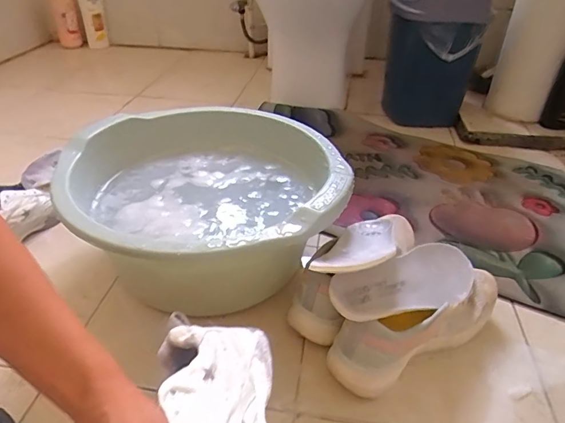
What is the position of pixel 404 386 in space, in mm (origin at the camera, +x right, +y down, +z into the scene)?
(148, 213, 519)

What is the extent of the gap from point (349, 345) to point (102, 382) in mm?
275

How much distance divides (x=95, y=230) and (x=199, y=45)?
1415 millimetres

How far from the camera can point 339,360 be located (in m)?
0.499

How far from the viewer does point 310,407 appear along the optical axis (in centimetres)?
50.7

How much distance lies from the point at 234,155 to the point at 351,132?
0.418 meters

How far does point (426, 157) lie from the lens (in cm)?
97.1

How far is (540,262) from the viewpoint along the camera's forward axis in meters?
0.696

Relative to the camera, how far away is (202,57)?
171.7 cm

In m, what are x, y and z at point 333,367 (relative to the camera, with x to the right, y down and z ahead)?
(0.060, 0.185, 0.508)

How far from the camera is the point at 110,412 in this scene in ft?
0.946

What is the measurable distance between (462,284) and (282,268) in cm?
23.7

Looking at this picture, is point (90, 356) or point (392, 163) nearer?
point (90, 356)

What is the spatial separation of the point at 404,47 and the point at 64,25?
132.3 centimetres

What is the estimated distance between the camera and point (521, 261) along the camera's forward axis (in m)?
0.703

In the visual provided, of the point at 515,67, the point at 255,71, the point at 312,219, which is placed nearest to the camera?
the point at 312,219

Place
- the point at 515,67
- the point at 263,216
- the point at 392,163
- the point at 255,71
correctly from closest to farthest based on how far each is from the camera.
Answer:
the point at 263,216 < the point at 392,163 < the point at 515,67 < the point at 255,71

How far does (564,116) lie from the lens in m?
1.017

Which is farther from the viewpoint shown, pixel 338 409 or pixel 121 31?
pixel 121 31

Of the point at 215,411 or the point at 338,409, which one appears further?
the point at 338,409

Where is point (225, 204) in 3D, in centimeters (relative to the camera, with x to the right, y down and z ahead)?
(-8.4, -1.1, 63.3)

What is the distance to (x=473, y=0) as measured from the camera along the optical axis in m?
0.843

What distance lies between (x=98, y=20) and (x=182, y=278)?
5.017 feet
